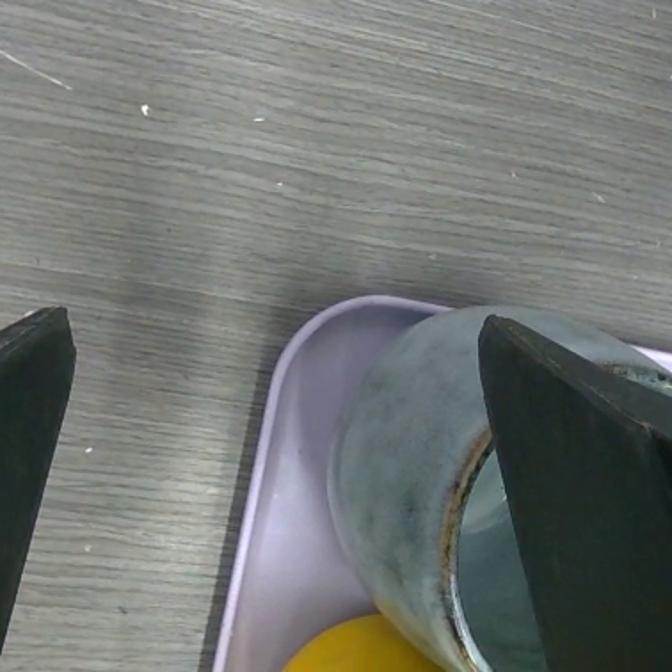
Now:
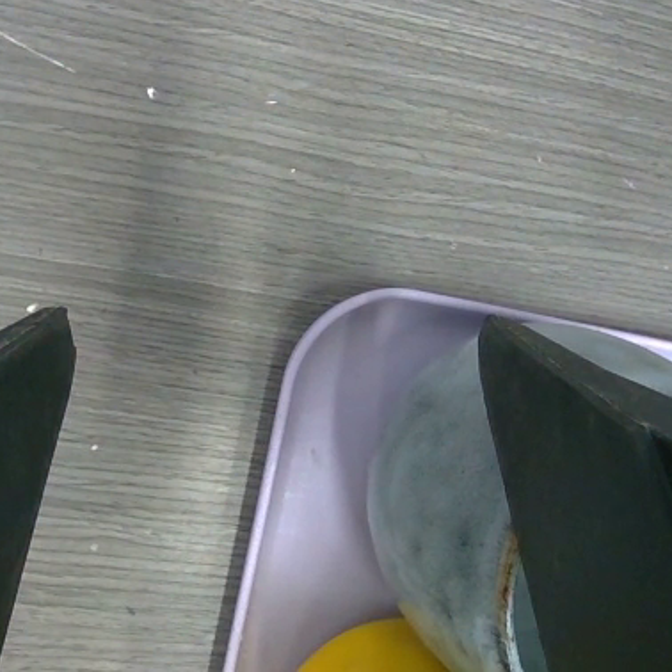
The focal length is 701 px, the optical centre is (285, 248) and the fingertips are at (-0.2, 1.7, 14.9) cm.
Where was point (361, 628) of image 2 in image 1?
[345, 624]
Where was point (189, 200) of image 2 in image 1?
[180, 211]
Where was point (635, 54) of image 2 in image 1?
[602, 76]
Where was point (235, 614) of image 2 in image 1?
[224, 613]
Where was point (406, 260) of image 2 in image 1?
[387, 269]
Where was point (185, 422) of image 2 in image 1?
[176, 425]
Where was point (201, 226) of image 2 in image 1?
[192, 237]
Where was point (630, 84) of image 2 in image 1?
[598, 104]
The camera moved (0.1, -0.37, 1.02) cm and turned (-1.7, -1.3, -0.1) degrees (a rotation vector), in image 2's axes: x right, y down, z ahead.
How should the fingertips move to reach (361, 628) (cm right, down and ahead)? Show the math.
Same point in image 1: (345, 624)
Lens distortion: small
Without the rotation = (345, 624) rotated by (1.7, 1.3, 0.1) degrees = (359, 599)
Parallax in y = 599 - 628 = -29 px
Pixels from centre = 599 - 248 = 351 px
Depth = (focal length · move down - pixels from centre · move ahead) / parallax = (701 · (-0.37) - 351 · 1.02) / (-29) = (-259.37 - 358.02) / (-29) = -617.39 / (-29) = 21.3 cm
Right of the camera ≈ 2.3 cm
Down from the camera ≈ 11.7 cm
From the fingertips = (right, down, depth) - fingertips = (2.3, 11.7, 21.3) - (-0.2, 1.7, 14.9) = (2.5, 10.0, 6.4) cm
Would the fingertips close on that exact spot? no
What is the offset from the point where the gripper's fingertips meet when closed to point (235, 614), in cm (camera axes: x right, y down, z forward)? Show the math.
Same point in image 1: (224, 613)
Lens distortion: small
Without the rotation = (224, 613) rotated by (1.7, 1.3, 0.1) degrees = (240, 586)
Parallax in y = 586 - 614 = -28 px
Pixels from centre = 586 - 248 = 338 px
Depth = (focal length · move down - pixels from centre · move ahead) / parallax = (701 · (-0.37) - 338 · 1.02) / (-28) = (-259.37 - 344.76) / (-28) = -604.13 / (-28) = 21.6 cm
Right of the camera = (x - centre x) · depth / focal length = (235 - 285) · 21.6 / 701 = -1.5 cm
Down from the camera = (y - centre y) · depth / focal length = (614 - 248) · 21.6 / 701 = 11.3 cm
From the fingertips = (right, down, depth) - fingertips = (-1.5, 11.3, 21.6) - (-0.2, 1.7, 14.9) = (-1.3, 9.6, 6.7) cm
Would the fingertips close on that exact spot? no
